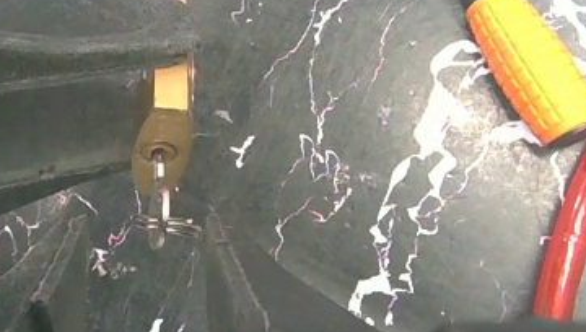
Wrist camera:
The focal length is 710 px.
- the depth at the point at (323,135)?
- Roughly 317 mm
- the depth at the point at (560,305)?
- Roughly 280 mm
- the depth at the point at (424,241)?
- Roughly 306 mm
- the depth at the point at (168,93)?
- Roughly 141 mm
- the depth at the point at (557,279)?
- Roughly 282 mm
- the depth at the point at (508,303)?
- Roughly 298 mm
